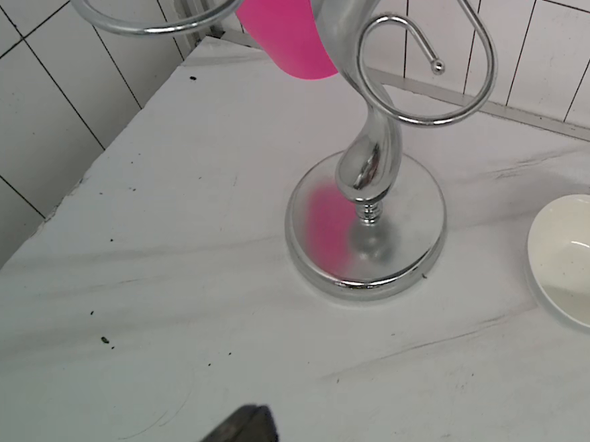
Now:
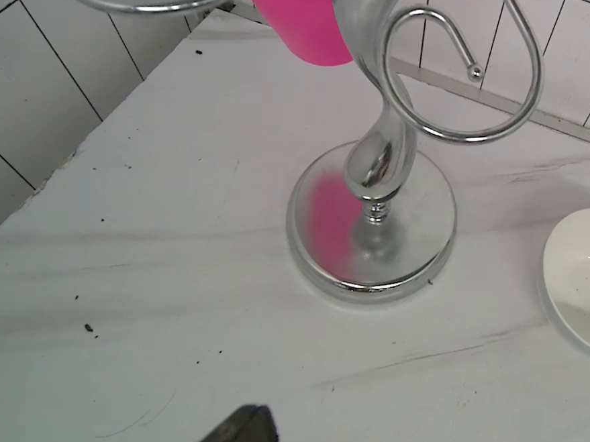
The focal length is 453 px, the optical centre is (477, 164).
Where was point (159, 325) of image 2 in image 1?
[171, 333]
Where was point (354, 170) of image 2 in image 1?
[345, 174]
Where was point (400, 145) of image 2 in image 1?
[386, 147]
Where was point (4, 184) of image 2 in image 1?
[16, 214]
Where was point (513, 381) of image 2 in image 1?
[508, 363]
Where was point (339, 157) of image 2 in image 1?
[331, 166]
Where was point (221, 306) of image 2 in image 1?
[228, 311]
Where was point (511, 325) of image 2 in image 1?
[503, 311]
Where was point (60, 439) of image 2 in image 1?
out of view
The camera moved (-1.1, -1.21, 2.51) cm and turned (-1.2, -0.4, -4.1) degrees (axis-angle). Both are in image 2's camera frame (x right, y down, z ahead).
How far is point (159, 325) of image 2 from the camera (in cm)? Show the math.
Same point in image 1: (171, 333)
Lens distortion: small, but non-square pixels can throw off triangulation
Depth by eye: about 33.0 cm
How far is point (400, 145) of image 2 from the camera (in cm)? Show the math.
Same point in image 1: (386, 147)
Lens distortion: small
With the camera's turn undone = (386, 147) rotated by (1.2, 0.4, 4.1) degrees = (391, 131)
Disparity in y = 131 - 145 = -14 px
Pixels from centre = 131 - 164 = -33 px
Depth = (focal length * move down - pixels from centre * move ahead) / disparity = (453 * (-1.21) - (-33) * 2.51) / (-14) = (-548.13 - (-82.83)) / (-14) = -465.3 / (-14) = 33.2 cm
